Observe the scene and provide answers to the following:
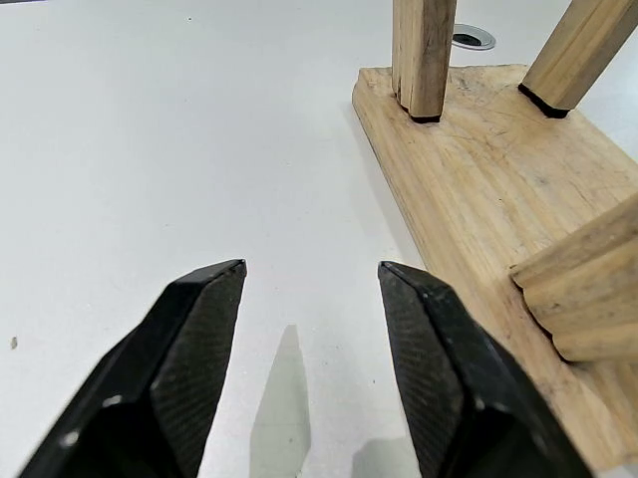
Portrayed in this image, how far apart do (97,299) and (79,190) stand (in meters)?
0.076

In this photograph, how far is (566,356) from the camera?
0.109 meters

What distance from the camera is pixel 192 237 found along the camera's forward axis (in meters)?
0.160

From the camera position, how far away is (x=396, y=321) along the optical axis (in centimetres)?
8.5

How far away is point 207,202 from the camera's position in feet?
0.571

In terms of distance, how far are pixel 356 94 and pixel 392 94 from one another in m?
0.035

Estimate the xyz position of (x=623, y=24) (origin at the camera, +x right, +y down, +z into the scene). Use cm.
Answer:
(16.7, -12.7, 15.8)

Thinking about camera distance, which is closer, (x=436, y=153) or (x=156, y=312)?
(x=156, y=312)

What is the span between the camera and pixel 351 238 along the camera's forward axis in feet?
0.547

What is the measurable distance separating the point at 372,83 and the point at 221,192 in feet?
0.427

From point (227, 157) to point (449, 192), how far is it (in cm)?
13.7

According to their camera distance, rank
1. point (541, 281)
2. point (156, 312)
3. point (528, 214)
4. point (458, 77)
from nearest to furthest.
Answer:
1. point (156, 312)
2. point (541, 281)
3. point (528, 214)
4. point (458, 77)

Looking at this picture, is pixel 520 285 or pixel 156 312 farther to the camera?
pixel 520 285

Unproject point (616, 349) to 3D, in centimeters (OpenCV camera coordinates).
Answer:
(9.2, 2.9, 9.3)

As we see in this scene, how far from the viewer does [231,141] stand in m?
0.207

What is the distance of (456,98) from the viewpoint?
0.210 meters

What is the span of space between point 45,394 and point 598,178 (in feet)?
0.950

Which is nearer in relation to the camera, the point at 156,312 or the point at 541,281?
the point at 156,312

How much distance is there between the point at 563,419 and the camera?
101 mm

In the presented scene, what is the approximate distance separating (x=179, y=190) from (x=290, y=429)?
14.1 centimetres

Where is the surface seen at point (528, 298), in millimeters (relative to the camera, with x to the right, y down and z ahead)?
(82, 17, 119)

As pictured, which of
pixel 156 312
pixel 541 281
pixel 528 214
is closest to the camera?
pixel 156 312

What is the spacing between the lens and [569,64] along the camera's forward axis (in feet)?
0.606
